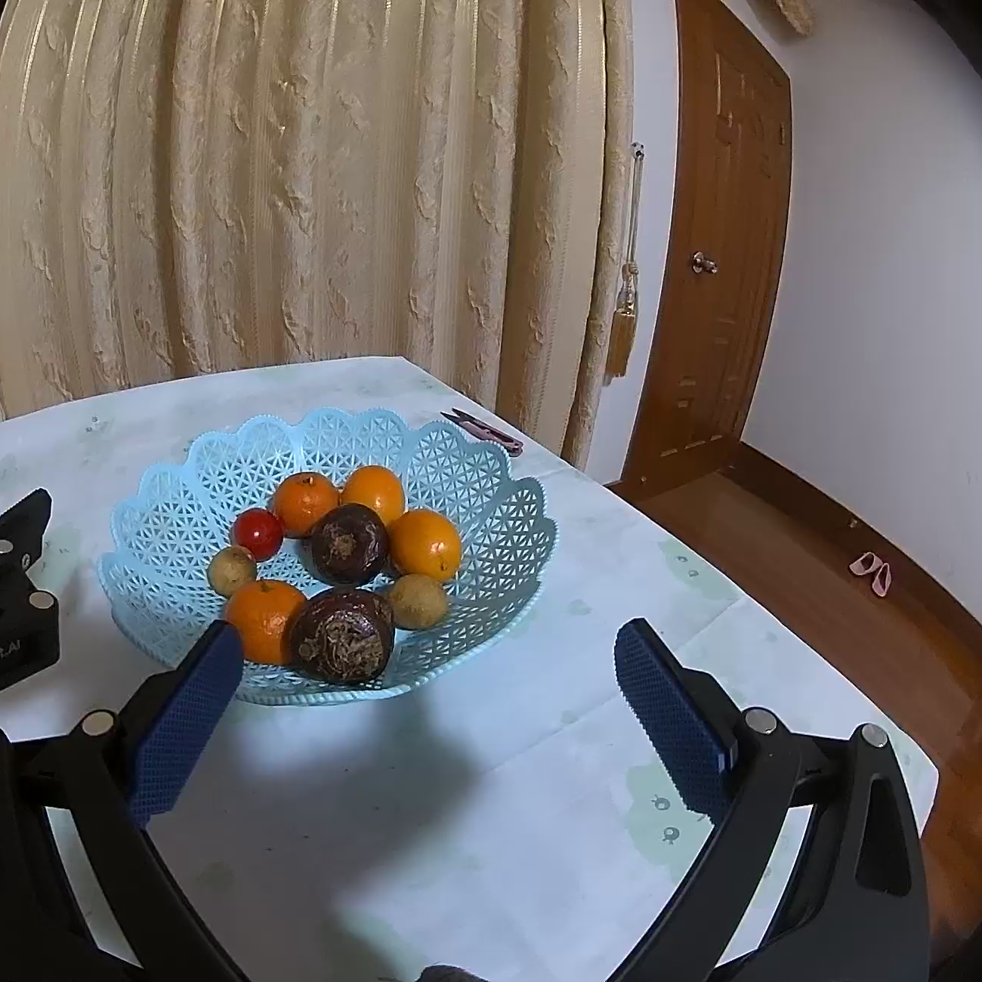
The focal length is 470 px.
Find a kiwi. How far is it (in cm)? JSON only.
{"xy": [419, 601], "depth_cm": 20.3}
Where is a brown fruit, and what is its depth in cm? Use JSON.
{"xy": [347, 543], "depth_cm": 22.7}
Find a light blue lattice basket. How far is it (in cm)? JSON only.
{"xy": [167, 533], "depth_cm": 22.0}
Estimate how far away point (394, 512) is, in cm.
25.8
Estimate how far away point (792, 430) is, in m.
1.691
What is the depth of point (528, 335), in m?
0.874
